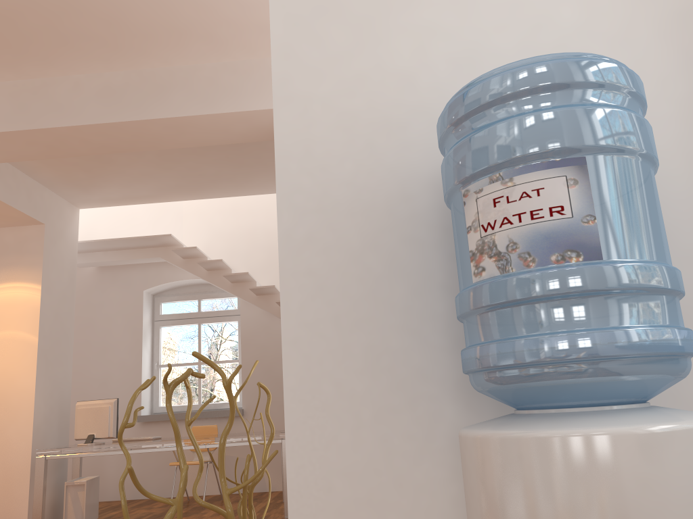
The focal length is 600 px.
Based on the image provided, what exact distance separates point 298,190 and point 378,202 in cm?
19

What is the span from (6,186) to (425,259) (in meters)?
5.49

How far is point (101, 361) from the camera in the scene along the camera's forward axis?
25.7 ft

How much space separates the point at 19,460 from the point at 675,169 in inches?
243

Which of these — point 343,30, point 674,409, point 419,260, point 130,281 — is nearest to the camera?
point 674,409

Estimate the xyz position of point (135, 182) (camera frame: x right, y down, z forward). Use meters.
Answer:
(-2.23, -0.82, 6.34)

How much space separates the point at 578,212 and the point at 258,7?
332 centimetres

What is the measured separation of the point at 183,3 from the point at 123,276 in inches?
204

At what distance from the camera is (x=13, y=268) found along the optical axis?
20.2 ft

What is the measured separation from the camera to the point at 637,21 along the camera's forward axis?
57.5 inches

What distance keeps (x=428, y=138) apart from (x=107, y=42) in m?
3.32

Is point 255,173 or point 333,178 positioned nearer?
point 333,178

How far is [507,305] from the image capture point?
0.93 meters

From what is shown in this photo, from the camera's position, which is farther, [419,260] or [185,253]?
[185,253]

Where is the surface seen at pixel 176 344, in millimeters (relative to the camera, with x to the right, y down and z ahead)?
(-2809, 1418, 9944)

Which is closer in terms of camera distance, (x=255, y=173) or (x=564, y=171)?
(x=564, y=171)

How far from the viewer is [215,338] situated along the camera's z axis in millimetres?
9932

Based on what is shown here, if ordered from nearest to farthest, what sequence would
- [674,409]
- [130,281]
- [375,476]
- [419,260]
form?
[674,409] → [375,476] → [419,260] → [130,281]

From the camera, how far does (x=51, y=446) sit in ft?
19.9

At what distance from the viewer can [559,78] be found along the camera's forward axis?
0.96 m

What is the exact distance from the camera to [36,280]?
6.11 m

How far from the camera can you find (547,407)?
944mm

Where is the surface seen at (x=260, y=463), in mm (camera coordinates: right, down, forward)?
(-1057, 2527, 7408)
